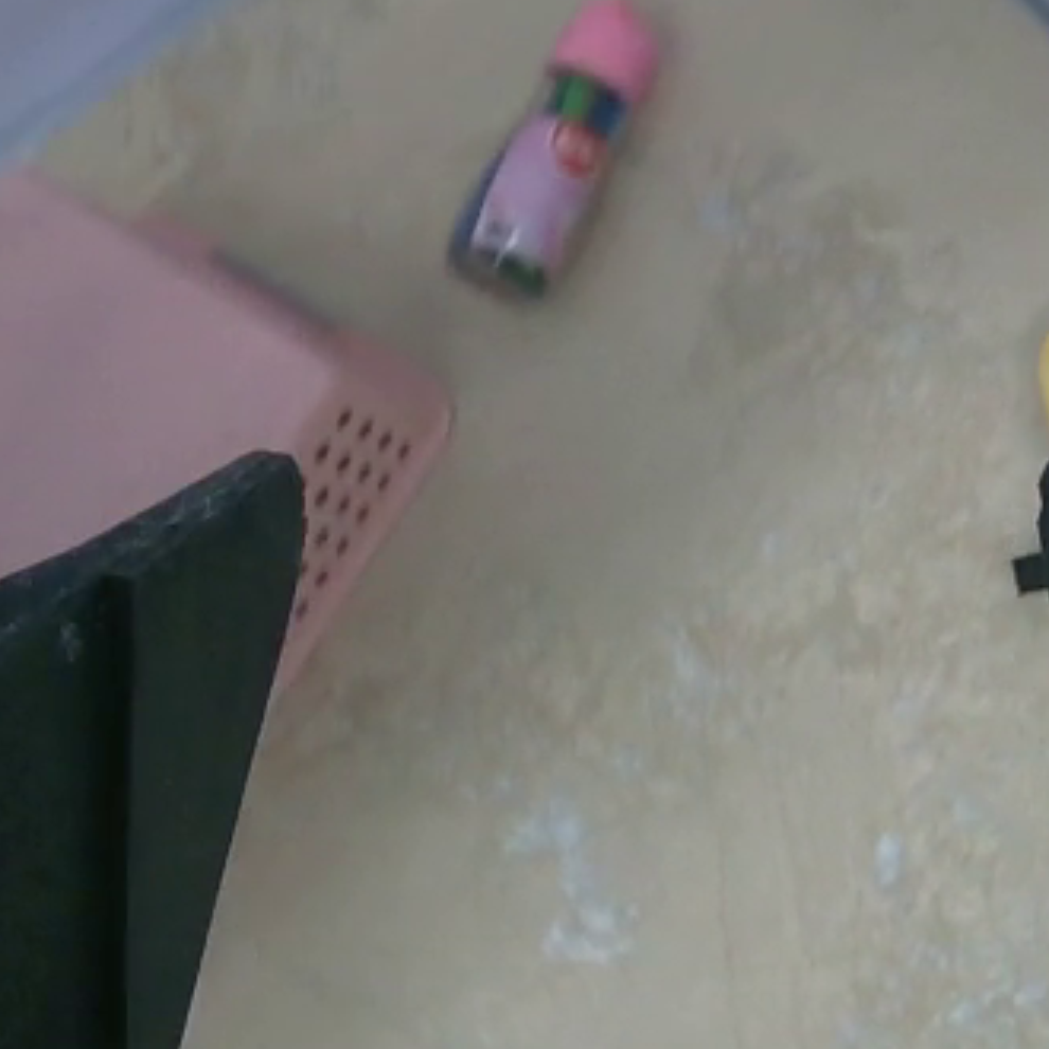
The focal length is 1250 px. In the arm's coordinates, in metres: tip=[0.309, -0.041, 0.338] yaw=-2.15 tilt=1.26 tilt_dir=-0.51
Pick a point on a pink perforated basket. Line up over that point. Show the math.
Pink perforated basket: pixel (90, 360)
Going straight down, the gripper lands at: (893, 698)
Error right in the picture ≈ -0.285 m
Error up in the picture ≈ 0.123 m
Picture right, in the arm's axes = (cos(yaw), sin(yaw)) = (cos(-2.15), sin(-2.15)) = (-0.547, -0.837)
Picture up, in the arm's axes = (-sin(yaw), cos(yaw)) = (0.837, -0.547)
Move = error right · picture right + error up · picture up = -0.285 · (-0.547, -0.837) + 0.123 · (0.837, -0.547) = (0.259, 0.171) m
Target = tip + move = (0.309, -0.041) + (0.259, 0.171) = (0.568, 0.130) m
Distance to move = √(0.259² + 0.171²) = 0.310 m
Already lined up (within 0.02 m)? 0.310 ≥ 0.02, so no
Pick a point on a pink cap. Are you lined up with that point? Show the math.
Pink cap: pixel (605, 42)
Going straight down, the gripper lands at: (893, 698)
Error right in the picture ≈ -0.096 m
Error up in the picture ≈ 0.258 m
Picture right, in the arm's axes = (cos(yaw), sin(yaw)) = (cos(-2.15), sin(-2.15)) = (-0.547, -0.837)
Picture up, in the arm's axes = (-sin(yaw), cos(yaw)) = (0.837, -0.547)
Move = error right · picture right + error up · picture up = -0.096 · (-0.547, -0.837) + 0.258 · (0.837, -0.547) = (0.268, -0.061) m
Target = tip + move = (0.309, -0.041) + (0.268, -0.061) = (0.577, -0.102) m
Distance to move = √(0.268² + (-0.061)²) = 0.275 m
Lined up (within 0.02 m)? 0.275 ≥ 0.02, so no
